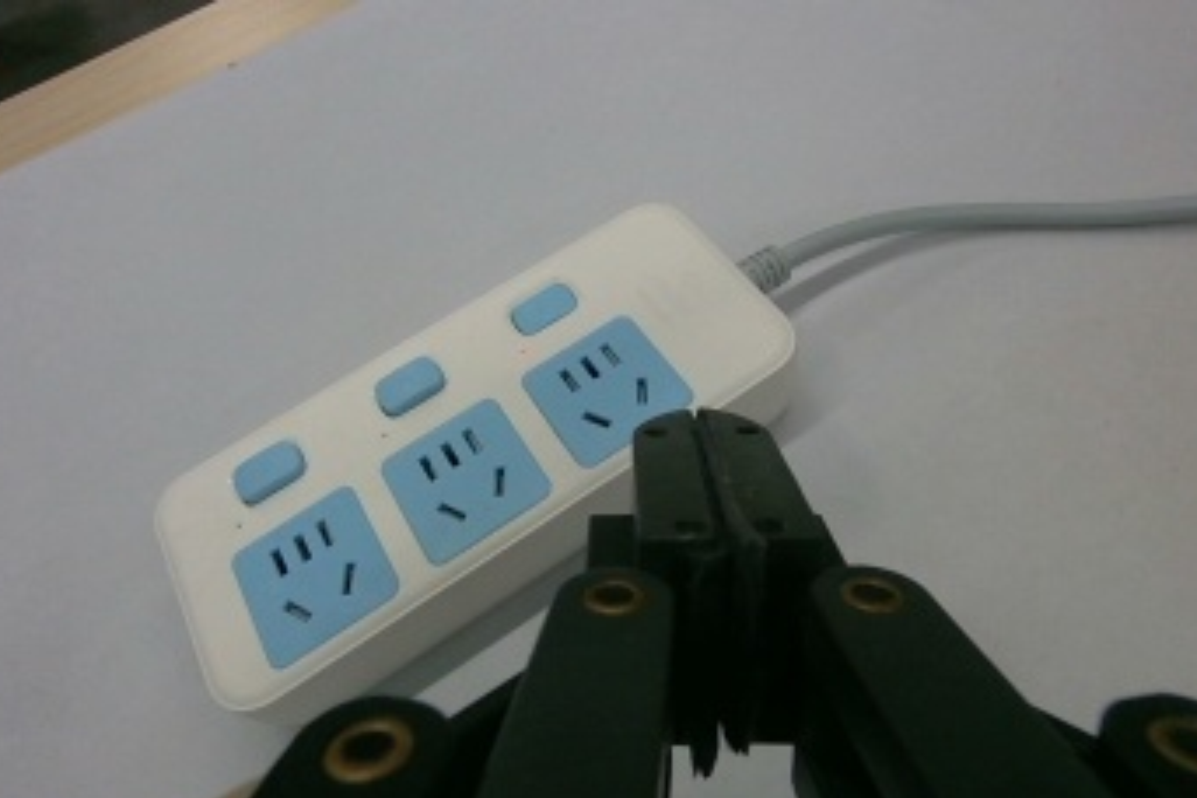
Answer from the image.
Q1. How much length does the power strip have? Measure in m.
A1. 0.165

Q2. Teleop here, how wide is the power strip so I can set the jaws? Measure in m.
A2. 0.074

